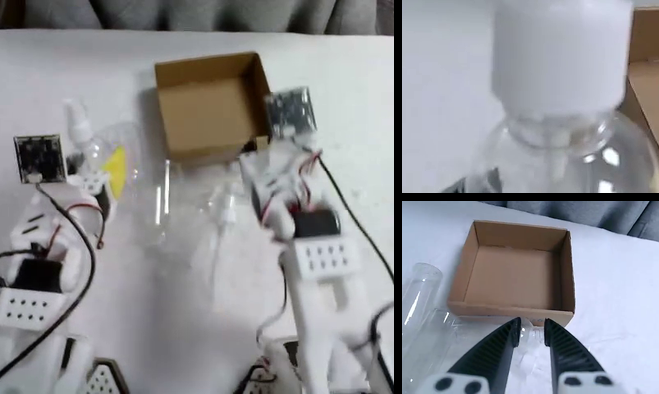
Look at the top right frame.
What's the z-distance of the spot at <552, 41> from the camera in millimetres? Return JSON.
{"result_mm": 104}
Compute the depth of the spot at <404, 145> in camera coordinates. Use millimetres. Return JSON.
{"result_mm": 300}
how far between the spot at <654, 90> and the spot at <530, 33>
Use millimetres. Return JSON.
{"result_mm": 268}
